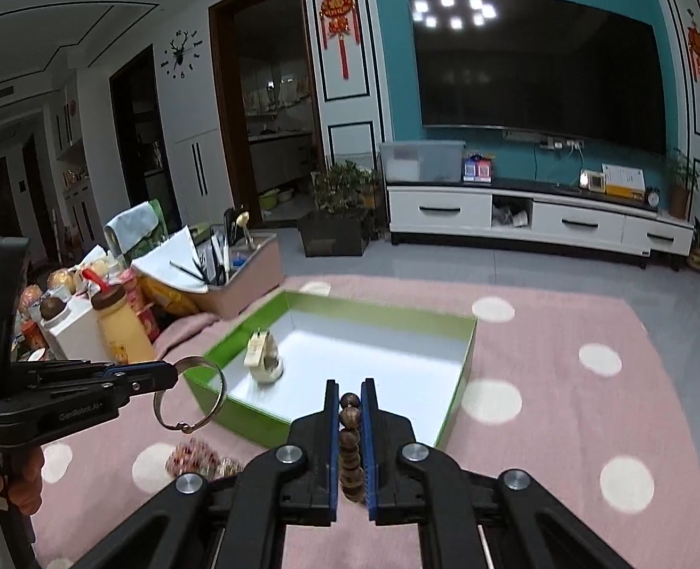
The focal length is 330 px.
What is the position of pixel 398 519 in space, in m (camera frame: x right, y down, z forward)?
(0.011, 0.053, 0.060)

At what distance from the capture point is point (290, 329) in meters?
0.494

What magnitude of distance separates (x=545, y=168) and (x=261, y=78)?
3671 mm

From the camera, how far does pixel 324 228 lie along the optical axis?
6.248 ft

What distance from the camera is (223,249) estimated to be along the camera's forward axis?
57.7cm

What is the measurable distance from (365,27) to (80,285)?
211.7cm

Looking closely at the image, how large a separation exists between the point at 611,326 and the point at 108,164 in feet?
14.049

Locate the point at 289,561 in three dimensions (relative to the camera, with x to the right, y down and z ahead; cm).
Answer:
(-5.0, 22.4, 19.3)

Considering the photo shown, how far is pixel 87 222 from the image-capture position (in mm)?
3028

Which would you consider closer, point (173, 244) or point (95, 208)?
point (173, 244)

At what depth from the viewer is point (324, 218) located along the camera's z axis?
6.353ft

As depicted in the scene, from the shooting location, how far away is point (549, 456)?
0.247 meters

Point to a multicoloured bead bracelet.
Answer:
[194,453]

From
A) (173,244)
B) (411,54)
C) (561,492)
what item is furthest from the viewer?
(411,54)

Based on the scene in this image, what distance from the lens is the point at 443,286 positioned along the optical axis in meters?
0.576

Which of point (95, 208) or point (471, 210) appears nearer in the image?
point (471, 210)

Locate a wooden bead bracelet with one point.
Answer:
(350, 440)

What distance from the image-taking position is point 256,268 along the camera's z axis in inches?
23.50

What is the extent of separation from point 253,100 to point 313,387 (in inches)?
171.83
